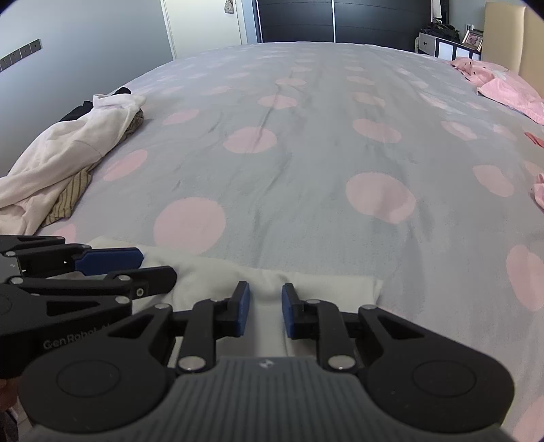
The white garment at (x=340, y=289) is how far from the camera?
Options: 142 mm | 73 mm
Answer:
142 mm
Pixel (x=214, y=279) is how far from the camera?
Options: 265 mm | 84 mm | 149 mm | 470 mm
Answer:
149 mm
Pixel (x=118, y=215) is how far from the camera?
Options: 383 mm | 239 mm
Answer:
239 mm
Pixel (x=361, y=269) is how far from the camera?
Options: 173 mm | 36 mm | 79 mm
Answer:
173 mm
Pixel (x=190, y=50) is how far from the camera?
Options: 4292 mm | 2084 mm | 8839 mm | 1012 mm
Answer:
2084 mm
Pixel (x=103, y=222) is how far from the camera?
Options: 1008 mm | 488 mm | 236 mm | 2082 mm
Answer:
236 mm
